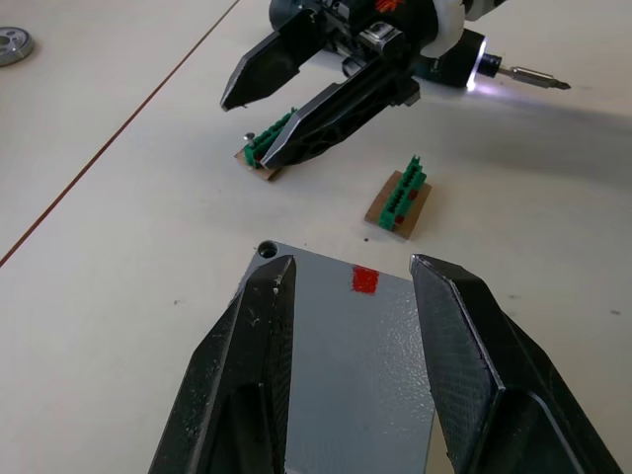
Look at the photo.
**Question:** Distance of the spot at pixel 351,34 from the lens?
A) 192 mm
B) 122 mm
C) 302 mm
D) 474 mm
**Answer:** A) 192 mm

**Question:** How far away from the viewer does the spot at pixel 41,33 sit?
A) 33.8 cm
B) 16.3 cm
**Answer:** A) 33.8 cm

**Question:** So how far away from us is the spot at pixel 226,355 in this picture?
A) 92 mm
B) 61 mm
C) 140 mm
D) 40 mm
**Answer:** B) 61 mm

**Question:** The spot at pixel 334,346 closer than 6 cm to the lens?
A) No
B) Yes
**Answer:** A) No

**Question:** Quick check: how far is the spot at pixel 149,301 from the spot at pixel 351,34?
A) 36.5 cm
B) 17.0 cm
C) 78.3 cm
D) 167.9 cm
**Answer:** B) 17.0 cm

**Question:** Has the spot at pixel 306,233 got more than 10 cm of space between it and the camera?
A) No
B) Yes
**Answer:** B) Yes

